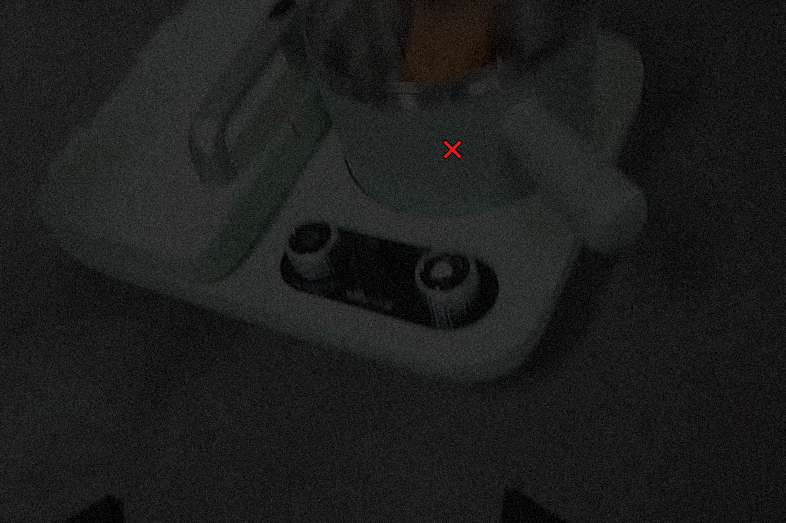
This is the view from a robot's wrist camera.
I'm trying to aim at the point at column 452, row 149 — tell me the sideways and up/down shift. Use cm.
Right by 7.3 cm, up by 4.1 cm
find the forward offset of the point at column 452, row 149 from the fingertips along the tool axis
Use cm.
26.7 cm
